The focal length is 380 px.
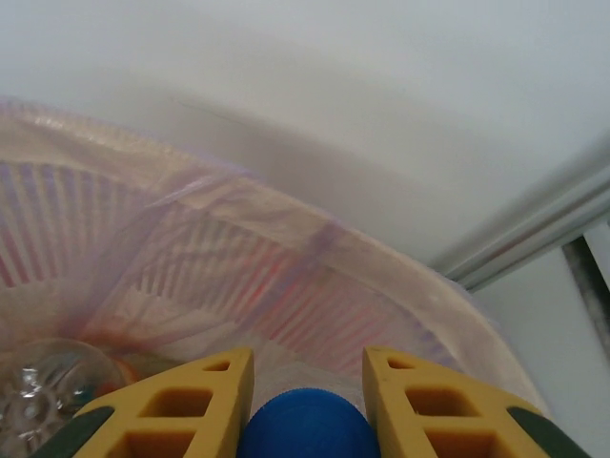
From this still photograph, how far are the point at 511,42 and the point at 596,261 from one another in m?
0.283

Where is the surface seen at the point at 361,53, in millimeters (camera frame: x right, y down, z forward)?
(49, -153, 329)

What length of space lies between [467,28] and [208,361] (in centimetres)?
33.2

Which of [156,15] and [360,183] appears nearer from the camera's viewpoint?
[156,15]

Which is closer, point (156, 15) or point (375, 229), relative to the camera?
point (156, 15)

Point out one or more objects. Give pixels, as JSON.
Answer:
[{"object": "clear plastic bottle", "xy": [303, 429]}]

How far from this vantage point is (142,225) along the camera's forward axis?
0.144 meters

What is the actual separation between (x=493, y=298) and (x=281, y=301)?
482 mm

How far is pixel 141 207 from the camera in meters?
0.137

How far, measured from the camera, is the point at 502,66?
1.079 ft

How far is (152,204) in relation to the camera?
136 millimetres

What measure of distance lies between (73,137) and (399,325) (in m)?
0.129

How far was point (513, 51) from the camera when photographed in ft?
1.042

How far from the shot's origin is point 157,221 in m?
0.142

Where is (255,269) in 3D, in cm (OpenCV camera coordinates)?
(-2.0, 1.7, 15.2)

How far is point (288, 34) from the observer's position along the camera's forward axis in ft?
1.046

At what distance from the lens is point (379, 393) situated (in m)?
0.068

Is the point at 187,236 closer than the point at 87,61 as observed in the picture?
Yes
